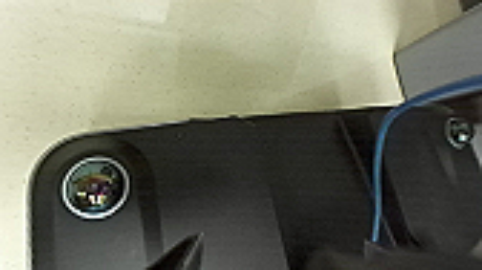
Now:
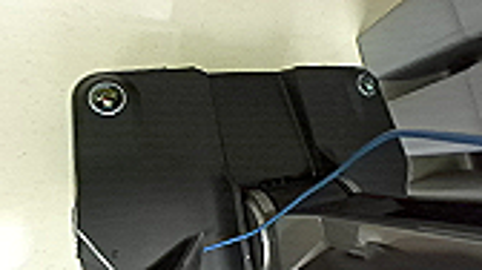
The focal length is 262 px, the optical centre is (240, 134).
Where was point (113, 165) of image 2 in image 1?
out of view
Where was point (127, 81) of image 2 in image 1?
[131, 150]
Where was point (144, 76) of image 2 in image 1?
[159, 137]
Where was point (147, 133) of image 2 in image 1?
[166, 243]
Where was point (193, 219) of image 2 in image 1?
out of view
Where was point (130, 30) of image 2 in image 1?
[126, 41]
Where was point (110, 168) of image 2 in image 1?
out of view
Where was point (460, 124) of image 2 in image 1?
out of view
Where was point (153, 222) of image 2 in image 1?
out of view
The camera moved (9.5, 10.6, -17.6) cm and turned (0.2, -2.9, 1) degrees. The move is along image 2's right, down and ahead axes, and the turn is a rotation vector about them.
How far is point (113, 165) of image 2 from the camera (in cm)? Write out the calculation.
In image 1: out of view, so can't triangulate
Estimated depth ≈ 39.9 cm
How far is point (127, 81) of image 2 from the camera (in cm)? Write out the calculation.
In image 1: (131, 150)
Lens distortion: small
Without the rotation = (131, 150) rotated by (-0.2, 2.9, -1) degrees = (147, 152)
Parallax in y = 152 − 81 = 71 px
Pixels from centre = 152 − 134 = 18 px
Depth = (focal length × move down − pixels from centre × move ahead) ÷ parallax = (262 × 10.6 − 18 × (-17.6)) ÷ 71 = (2777.2 − (-316.8)) ÷ 71 = 3094 ÷ 71 = 43.6 cm
